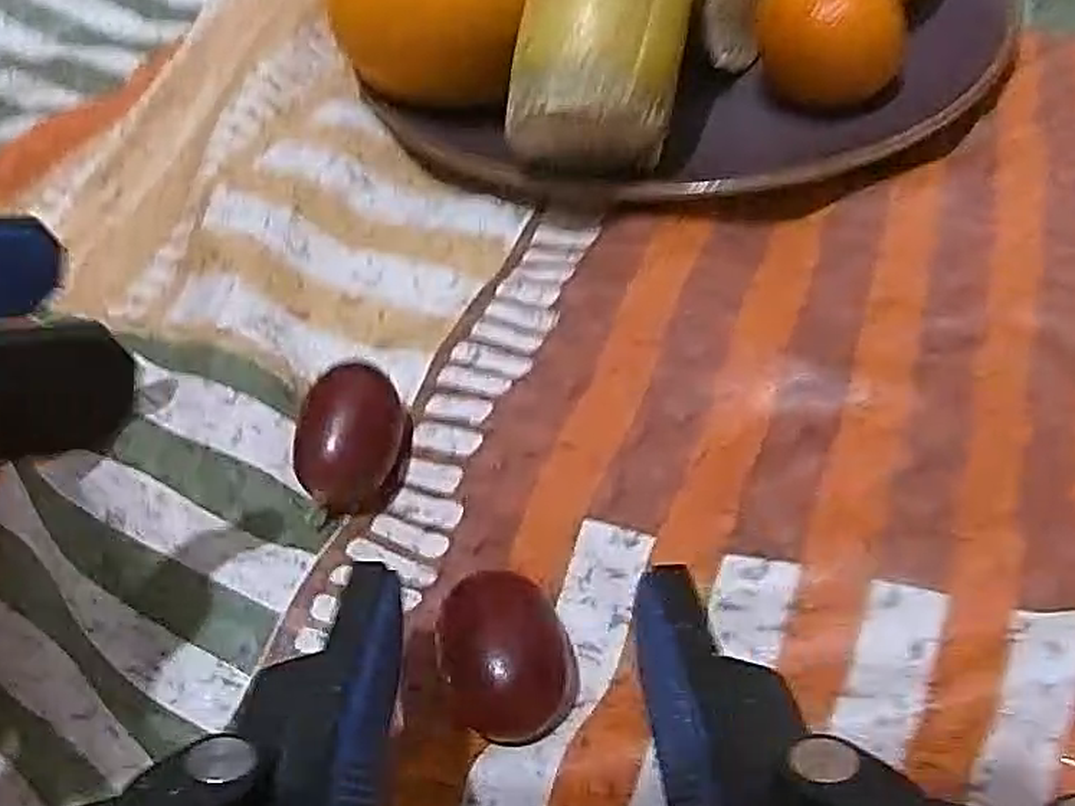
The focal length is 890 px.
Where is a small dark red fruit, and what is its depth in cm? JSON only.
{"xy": [508, 661], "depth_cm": 12.3}
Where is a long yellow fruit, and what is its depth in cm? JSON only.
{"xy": [605, 25], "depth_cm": 16.9}
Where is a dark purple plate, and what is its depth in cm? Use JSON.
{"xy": [733, 141], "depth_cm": 20.1}
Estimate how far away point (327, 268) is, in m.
0.199
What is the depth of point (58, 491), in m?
0.169
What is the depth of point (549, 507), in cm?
15.3
